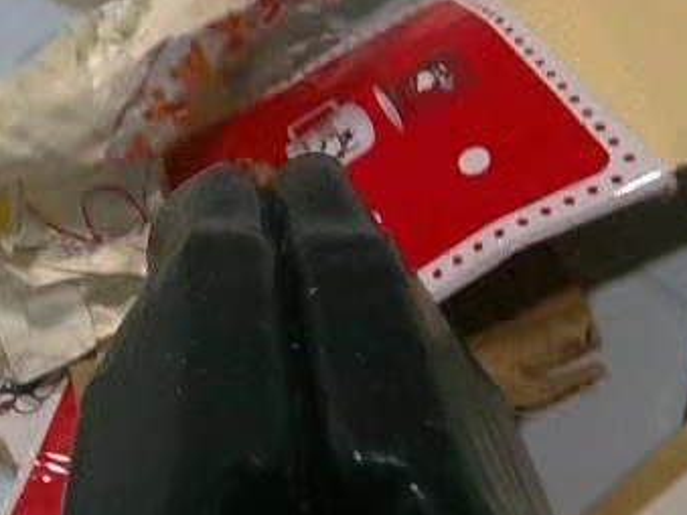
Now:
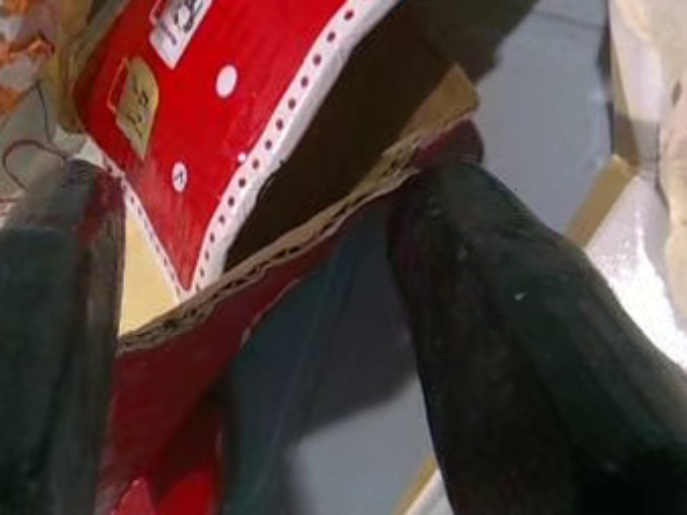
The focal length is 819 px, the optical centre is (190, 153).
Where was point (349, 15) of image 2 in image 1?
[522, 222]
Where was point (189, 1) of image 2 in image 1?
[343, 136]
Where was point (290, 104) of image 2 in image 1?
[435, 273]
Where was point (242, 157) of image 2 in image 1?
hidden
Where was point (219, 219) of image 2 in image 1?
hidden
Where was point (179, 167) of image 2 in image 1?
hidden
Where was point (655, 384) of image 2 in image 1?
on the gripper
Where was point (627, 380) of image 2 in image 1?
on the gripper
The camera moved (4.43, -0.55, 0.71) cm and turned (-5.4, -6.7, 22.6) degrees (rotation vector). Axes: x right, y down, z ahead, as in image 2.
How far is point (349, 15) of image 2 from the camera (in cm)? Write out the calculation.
In image 1: (522, 222)
Lens distortion: small
With the camera's turn undone = (522, 222) rotated by (5.4, 6.7, -22.6) degrees = (625, -12)
Shift in x = 625 - 349 = 276 px
Pixels from centre = 625 - 190 = 435 px
Depth = (focal length * move right - pixels from centre * move ahead) / shift = (819 * 4.43 - 435 * 0.71) / 276 = (3628.17 - 308.85) / 276 = 3319.32 / 276 = 12.0 cm
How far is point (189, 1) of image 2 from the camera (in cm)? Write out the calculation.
In image 1: (343, 136)
Lens distortion: small
With the camera's turn undone = (343, 136) rotated by (5.4, 6.7, -22.6) degrees = (410, -20)
Shift in x = 410 - 189 = 221 px
Pixels from centre = 410 - 190 = 220 px
Depth = (focal length * move right - pixels from centre * move ahead) / shift = (819 * 4.43 - 220 * 0.71) / 221 = (3628.17 - 156.2) / 221 = 3471.97 / 221 = 15.7 cm
